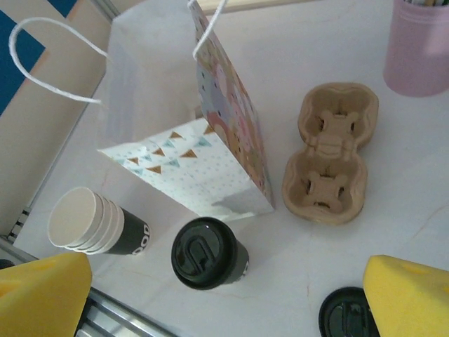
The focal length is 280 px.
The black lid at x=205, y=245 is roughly 3 inches across.
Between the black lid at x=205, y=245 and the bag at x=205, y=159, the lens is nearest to the bag.
